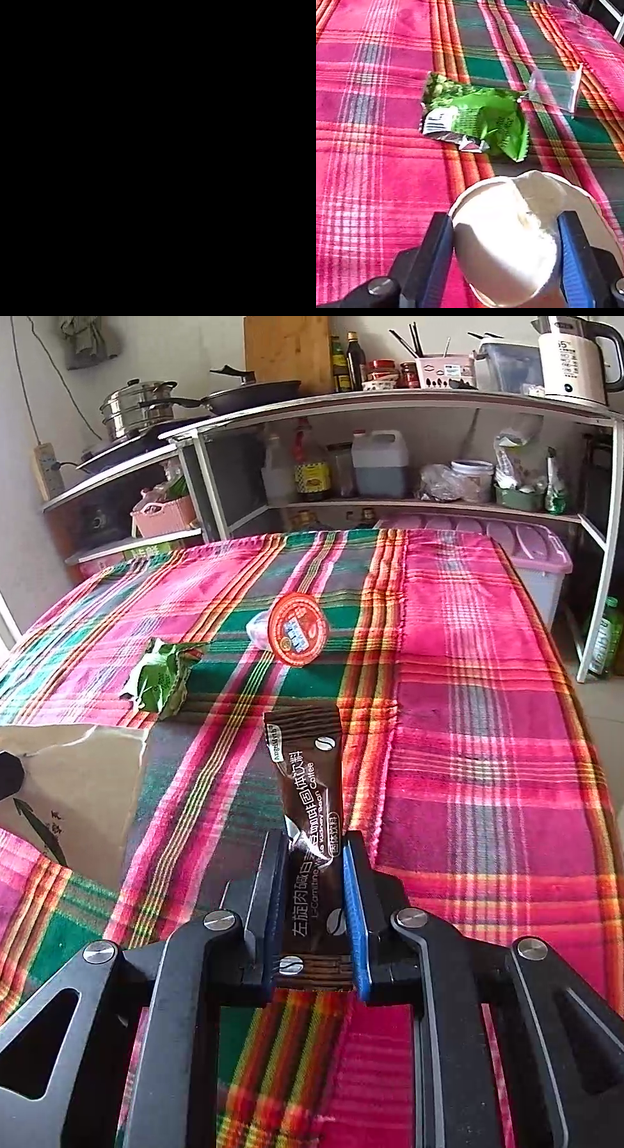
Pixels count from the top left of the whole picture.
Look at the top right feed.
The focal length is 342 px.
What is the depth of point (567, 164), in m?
0.240
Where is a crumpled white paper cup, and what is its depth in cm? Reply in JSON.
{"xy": [508, 245], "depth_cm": 10.3}
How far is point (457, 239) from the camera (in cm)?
11.4
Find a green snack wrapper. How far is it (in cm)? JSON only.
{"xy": [478, 121], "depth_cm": 21.5}
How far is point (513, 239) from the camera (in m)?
0.103
